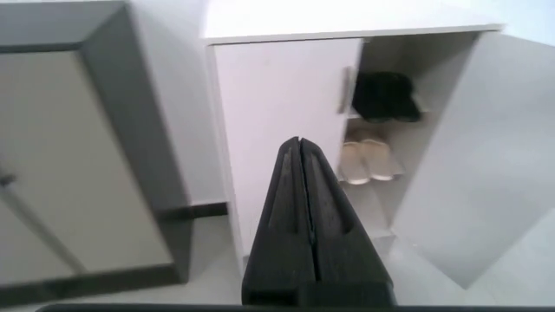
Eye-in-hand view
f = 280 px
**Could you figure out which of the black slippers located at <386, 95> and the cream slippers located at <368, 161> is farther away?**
The cream slippers.

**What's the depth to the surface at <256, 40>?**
42 cm.

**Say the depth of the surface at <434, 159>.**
66 cm.

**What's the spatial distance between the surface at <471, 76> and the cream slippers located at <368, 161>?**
33 cm.

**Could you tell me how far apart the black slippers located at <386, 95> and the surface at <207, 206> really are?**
71 cm.

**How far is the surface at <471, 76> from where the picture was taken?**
53 cm.

